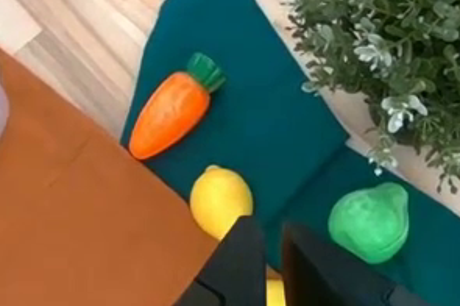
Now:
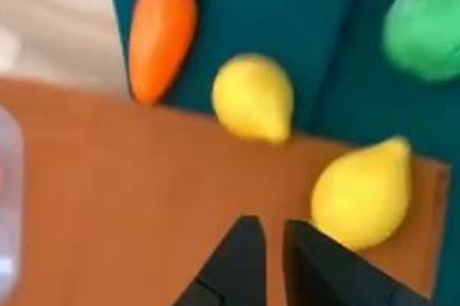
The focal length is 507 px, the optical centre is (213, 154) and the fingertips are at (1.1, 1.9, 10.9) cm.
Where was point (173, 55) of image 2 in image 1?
[174, 135]
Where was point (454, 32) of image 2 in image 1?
[379, 239]
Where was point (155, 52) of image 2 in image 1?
[162, 126]
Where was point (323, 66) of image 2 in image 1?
[279, 207]
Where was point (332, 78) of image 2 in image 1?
[281, 217]
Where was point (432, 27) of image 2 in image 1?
[366, 228]
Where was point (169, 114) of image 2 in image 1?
[148, 174]
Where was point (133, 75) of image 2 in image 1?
[135, 131]
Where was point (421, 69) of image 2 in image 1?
[350, 250]
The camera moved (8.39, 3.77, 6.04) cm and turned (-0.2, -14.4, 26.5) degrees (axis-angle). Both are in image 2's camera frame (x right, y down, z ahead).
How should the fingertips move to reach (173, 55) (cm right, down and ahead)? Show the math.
Match in image 1: (174, 135)
Lens distortion: small
Corrected for the turn = (174, 135) rotated by (0.2, 14.4, -26.5) degrees = (293, 123)
Shift in x = 293 − 173 = 120 px
Pixels from centre = 293 − 213 = 80 px
Depth = (focal length × move right − pixels from centre × move ahead) / shift = (507 × 8.39 − 80 × 6.04) / 120 = (4253.73 − 483.2) / 120 = 3770.53 / 120 = 31.4 cm
Right of the camera = (x − centre x) × depth / focal length = (173 − 213) × 31.4 / 507 = -2.5 cm
Down from the camera = (y − centre y) × depth / focal length = (55 − 154) × 31.4 / 507 = -6.1 cm
Offset = (right, down, depth) − fingertips = (-2.5, -6.1, 31.4) − (1.1, 1.9, 10.9) = (-3.6, -8.0, 20.5) cm
Between the fingers? no
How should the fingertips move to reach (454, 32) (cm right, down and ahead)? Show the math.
Match in image 1: (379, 239)
Lens distortion: small
Corrected for the turn = (379, 239) rotated by (0.2, 14.4, -26.5) degrees = (556, 123)
Shift in x = 556 − 454 = 102 px
Pixels from centre = 556 − 213 = 343 px
Depth = (focal length × move right − pixels from centre × move ahead) / shift = (507 × 8.39 − 343 × 6.04) / 102 = (4253.73 − 2071.72) / 102 = 2182.01 / 102 = 21.4 cm
Right of the camera = (x − centre x) × depth / focal length = (454 − 213) × 21.4 / 507 = 10.2 cm
Down from the camera = (y − centre y) × depth / focal length = (32 − 154) × 21.4 / 507 = -5.1 cm
Offset = (right, down, depth) − fingertips = (10.2, -5.1, 21.4) − (1.1, 1.9, 10.9) = (9.1, -7.0, 10.5) cm
Between the fingers? no
